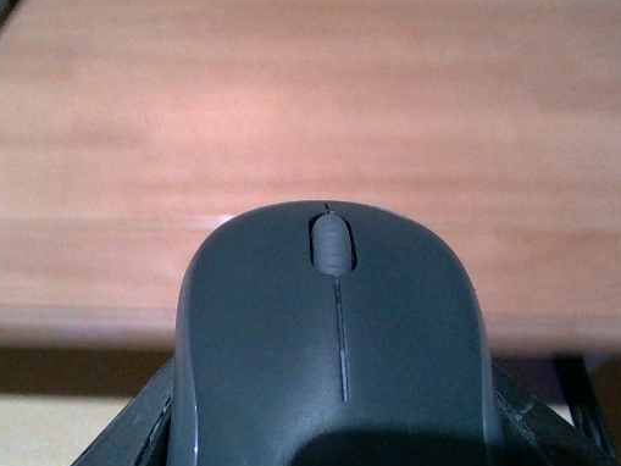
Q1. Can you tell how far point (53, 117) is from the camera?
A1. 25.6 centimeters.

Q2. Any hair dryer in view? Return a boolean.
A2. False

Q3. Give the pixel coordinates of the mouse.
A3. (334, 360)

